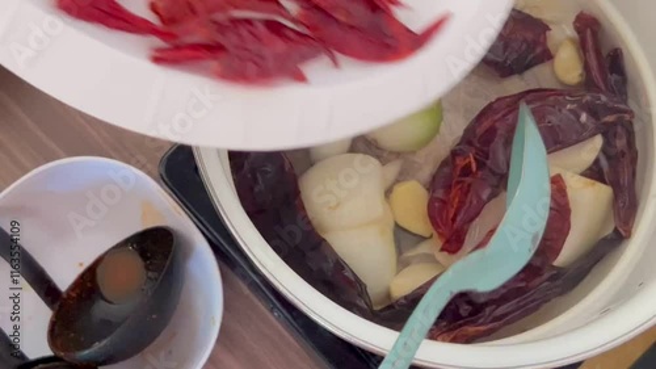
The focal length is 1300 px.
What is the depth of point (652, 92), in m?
0.769
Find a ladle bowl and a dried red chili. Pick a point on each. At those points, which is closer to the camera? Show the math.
Ladle bowl: at (122, 318), depth ~ 67.7 cm
Dried red chili: at (619, 133), depth ~ 76.9 cm
Comparison: 67.7 < 76.9
Closer: ladle bowl
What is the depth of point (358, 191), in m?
0.722
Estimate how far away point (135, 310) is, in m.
0.668
